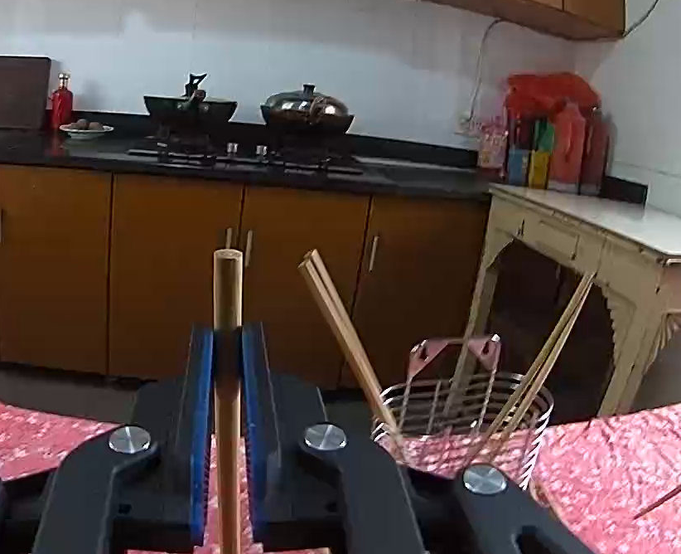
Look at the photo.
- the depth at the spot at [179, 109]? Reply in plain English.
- The z-distance from the camera to the spot at [179, 109] is 1.43 metres.
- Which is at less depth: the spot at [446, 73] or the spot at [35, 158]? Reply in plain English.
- Between the spot at [446, 73] and the spot at [35, 158], the one that comes first in depth is the spot at [35, 158].
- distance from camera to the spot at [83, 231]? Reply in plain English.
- Relative to the camera, the spot at [83, 231] sits at a depth of 1.33 metres.
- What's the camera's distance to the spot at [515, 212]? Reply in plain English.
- The picture puts the spot at [515, 212] at a depth of 1.42 metres.
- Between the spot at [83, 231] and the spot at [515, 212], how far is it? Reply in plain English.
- From the spot at [515, 212] to the spot at [83, 231] it is 1.25 metres.
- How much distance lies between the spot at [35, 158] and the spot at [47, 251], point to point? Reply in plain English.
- The distance from the spot at [35, 158] to the spot at [47, 251] is 0.28 metres.
